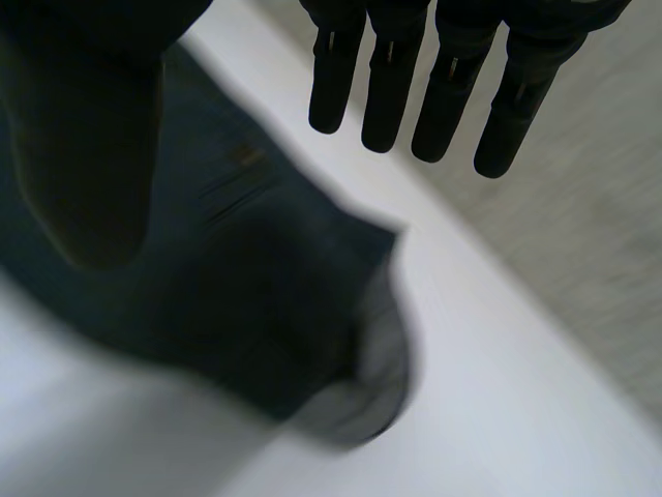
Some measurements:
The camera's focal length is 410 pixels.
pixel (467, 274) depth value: 580 millimeters
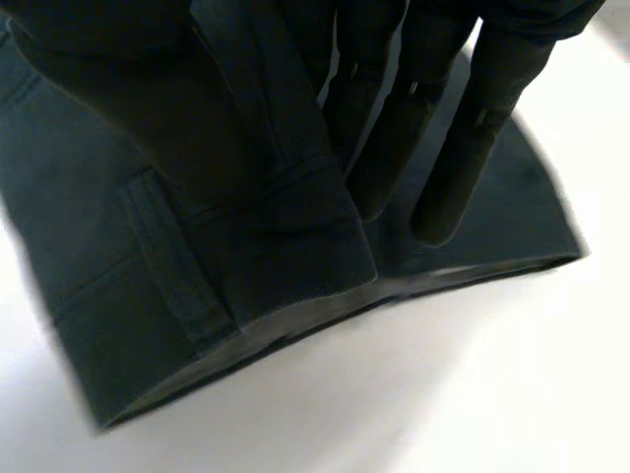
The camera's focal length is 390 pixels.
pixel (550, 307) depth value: 350 millimeters
